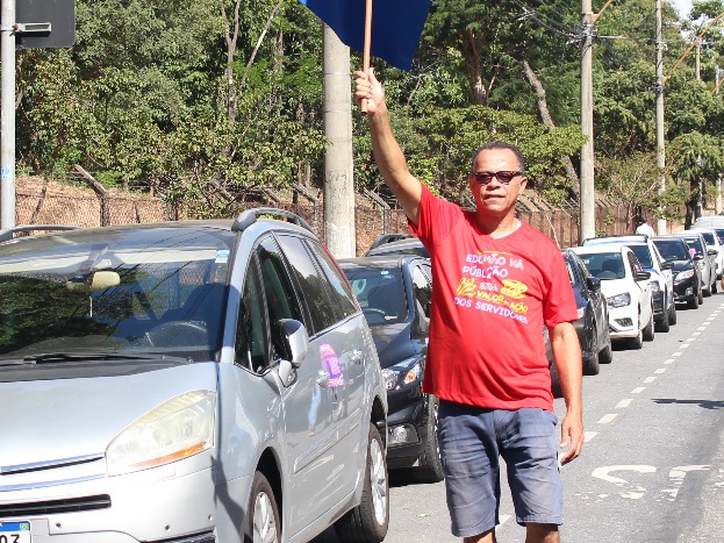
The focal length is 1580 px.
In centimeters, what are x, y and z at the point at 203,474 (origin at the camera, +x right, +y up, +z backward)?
(-65, -83, -646)

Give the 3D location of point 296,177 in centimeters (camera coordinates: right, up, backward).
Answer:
(-96, 139, -2334)

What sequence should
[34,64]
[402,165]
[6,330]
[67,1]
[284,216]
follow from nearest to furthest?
[402,165]
[6,330]
[284,216]
[67,1]
[34,64]

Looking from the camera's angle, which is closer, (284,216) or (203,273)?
(203,273)

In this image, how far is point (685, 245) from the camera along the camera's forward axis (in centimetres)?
3680

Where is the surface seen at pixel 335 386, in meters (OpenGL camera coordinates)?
(-0.14, -0.61, -8.39)

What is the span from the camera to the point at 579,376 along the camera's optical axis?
20.4 ft

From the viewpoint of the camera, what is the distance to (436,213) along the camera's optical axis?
6194 mm

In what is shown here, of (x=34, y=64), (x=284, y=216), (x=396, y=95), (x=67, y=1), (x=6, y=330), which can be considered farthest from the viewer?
(x=396, y=95)

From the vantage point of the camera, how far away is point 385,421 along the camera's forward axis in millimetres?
9576

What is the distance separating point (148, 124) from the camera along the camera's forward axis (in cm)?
2241

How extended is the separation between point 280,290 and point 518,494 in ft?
8.08

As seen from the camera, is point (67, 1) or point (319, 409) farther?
point (67, 1)

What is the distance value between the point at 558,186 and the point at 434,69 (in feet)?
17.2

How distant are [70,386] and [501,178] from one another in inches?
81.5

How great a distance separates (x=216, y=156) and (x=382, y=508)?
42.8 feet

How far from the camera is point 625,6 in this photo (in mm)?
70534

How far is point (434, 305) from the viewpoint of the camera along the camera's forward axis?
6.31m

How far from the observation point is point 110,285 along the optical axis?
762cm

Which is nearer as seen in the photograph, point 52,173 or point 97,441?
point 97,441

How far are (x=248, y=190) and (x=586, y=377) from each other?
5499 mm

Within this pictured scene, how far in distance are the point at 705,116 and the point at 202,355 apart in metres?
66.4

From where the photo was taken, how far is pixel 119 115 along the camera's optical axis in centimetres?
2307
